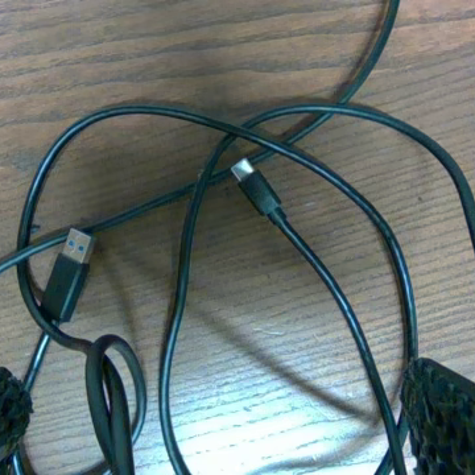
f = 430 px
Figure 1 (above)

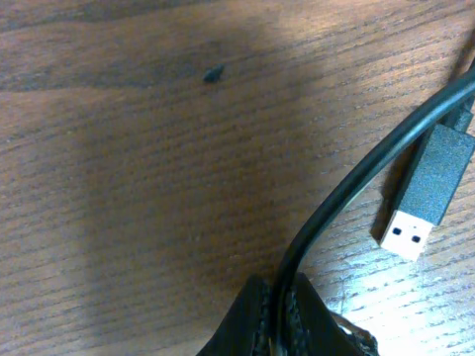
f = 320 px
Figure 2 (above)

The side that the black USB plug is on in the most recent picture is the right.
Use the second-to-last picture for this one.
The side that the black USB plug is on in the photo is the left.
